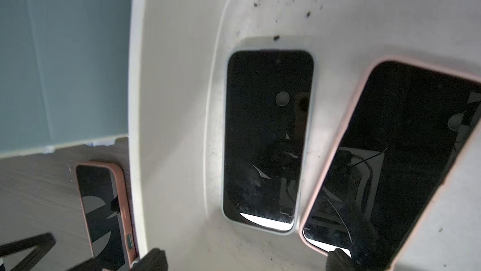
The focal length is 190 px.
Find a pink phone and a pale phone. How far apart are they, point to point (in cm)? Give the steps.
Pink phone: at (397, 160), depth ≈ 13.7 cm
Pale phone: at (267, 137), depth ≈ 16.3 cm
Difference in the image plane ≈ 9.5 cm
Depth difference = 16.3 - 13.7 = 2.6 cm
Distance = √(difference in the image plane² + depth difference²) = √(9.5² + 2.6²) = 9.8 cm
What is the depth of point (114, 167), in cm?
24.1
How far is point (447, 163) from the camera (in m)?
0.129
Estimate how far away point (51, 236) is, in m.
0.221
